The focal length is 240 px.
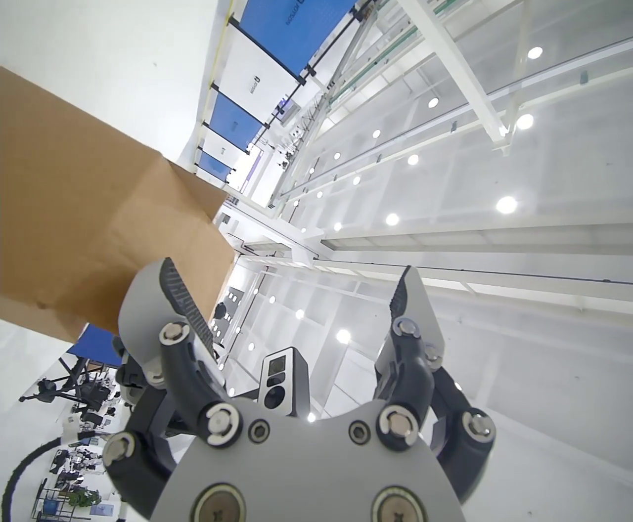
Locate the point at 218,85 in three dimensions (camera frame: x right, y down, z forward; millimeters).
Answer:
(-1384, -2819, 3527)

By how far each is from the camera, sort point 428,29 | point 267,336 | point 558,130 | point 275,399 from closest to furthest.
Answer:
point 275,399
point 428,29
point 558,130
point 267,336

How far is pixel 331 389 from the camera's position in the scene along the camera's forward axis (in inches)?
265.15

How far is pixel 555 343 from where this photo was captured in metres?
3.742

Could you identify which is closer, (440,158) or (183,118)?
(183,118)

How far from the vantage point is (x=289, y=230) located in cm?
712.2

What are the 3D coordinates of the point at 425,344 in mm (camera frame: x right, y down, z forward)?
(44, 29, 88)

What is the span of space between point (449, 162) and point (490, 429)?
530.9cm

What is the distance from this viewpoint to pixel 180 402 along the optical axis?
0.209 ft

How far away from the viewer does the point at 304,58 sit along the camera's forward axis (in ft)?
9.091

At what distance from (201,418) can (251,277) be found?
29.918 ft

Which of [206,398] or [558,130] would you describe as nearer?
[206,398]

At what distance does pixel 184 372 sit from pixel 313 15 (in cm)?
349.4

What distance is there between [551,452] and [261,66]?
7358 millimetres

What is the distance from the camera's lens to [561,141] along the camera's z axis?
299.6 centimetres

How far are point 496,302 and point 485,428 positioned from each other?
19.319ft

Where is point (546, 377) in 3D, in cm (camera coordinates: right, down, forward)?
(404.1, 187.0, 369.0)

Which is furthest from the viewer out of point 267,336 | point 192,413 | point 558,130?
point 267,336

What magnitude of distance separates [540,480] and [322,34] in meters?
7.155

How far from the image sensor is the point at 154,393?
0.257 ft

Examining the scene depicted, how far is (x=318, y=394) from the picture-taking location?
265.65 inches

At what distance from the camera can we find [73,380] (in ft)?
8.303
